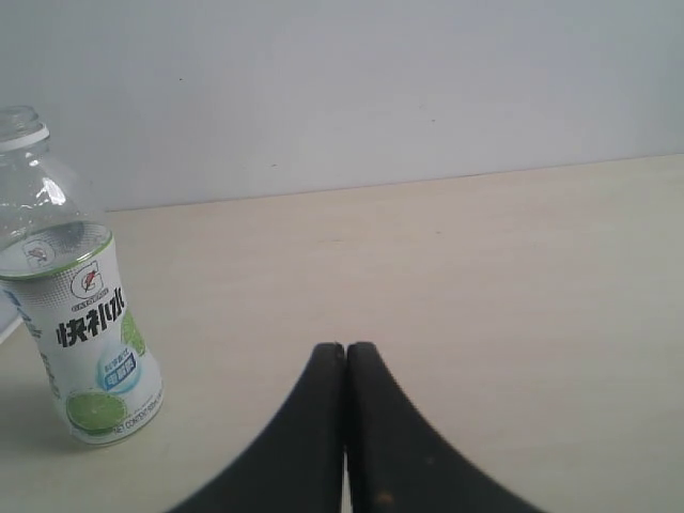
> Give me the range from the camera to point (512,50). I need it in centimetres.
63.3 cm
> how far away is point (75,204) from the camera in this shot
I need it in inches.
12.3 in
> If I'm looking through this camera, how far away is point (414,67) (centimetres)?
64.2 cm
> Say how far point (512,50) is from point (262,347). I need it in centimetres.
45.6 cm
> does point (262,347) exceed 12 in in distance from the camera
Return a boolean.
true
